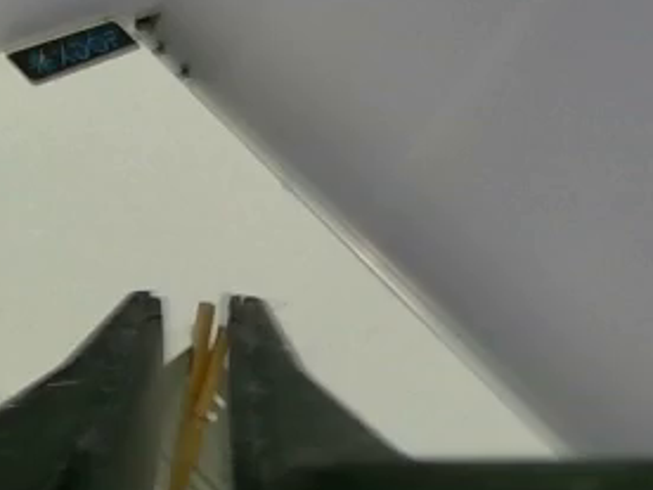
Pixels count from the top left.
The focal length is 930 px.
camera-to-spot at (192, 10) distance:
742 millimeters
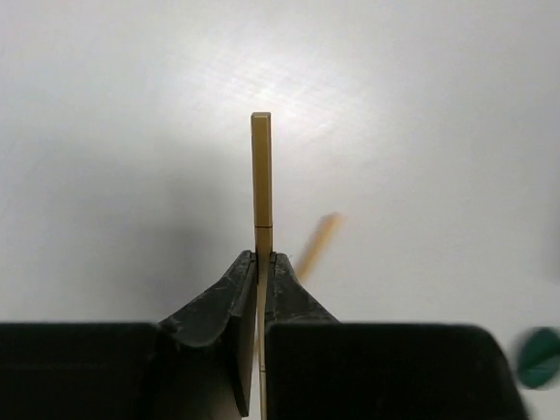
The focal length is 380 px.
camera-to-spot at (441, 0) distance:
239 millimeters
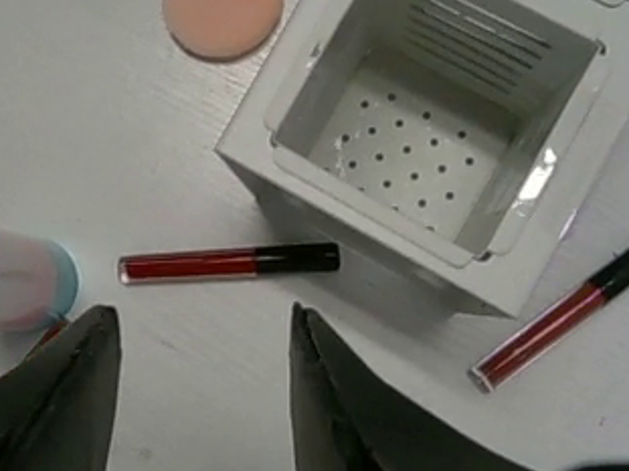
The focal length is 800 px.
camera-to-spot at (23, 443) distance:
83 millimeters
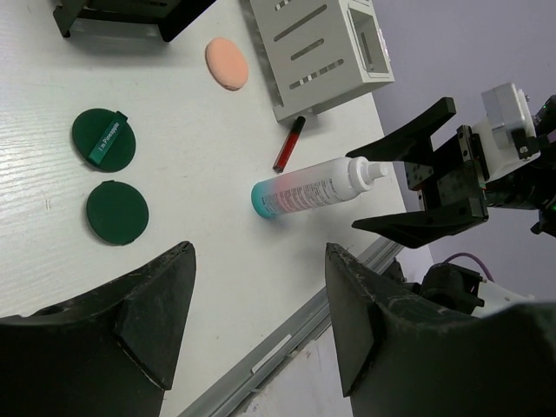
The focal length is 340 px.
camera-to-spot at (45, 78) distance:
259 millimeters
